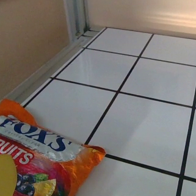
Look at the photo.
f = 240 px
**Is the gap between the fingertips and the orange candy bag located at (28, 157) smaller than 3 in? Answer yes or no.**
no

